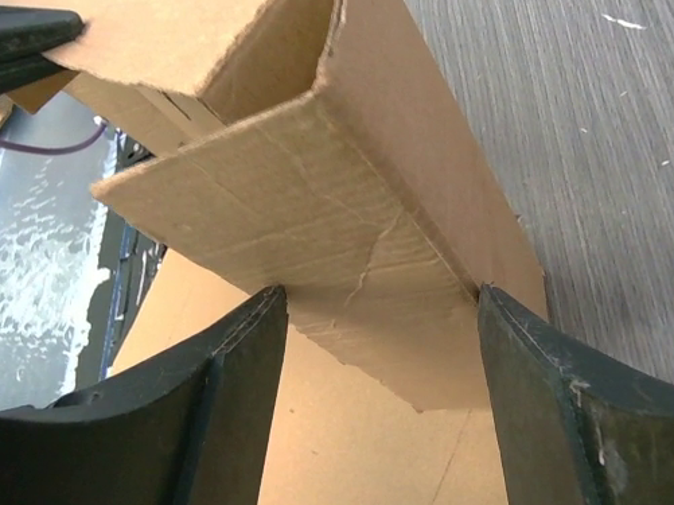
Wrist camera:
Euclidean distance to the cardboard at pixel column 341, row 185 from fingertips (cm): 5
